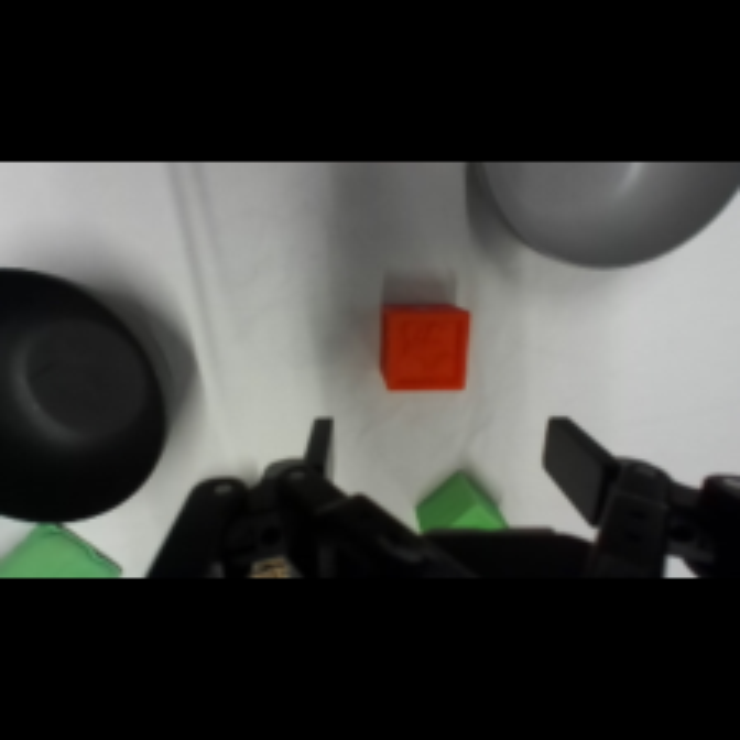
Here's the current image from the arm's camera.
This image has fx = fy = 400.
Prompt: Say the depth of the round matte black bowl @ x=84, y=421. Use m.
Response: The round matte black bowl @ x=84, y=421 sits about 0.325m away.

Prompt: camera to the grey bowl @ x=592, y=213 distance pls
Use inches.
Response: It's 11.9in away.

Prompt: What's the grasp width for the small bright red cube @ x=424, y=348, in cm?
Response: Around 5.6cm across.

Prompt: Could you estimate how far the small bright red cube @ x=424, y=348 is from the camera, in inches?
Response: I'd say 10.7in.

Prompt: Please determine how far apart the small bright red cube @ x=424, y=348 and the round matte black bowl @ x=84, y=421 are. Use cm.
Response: That's roughly 28.1cm.

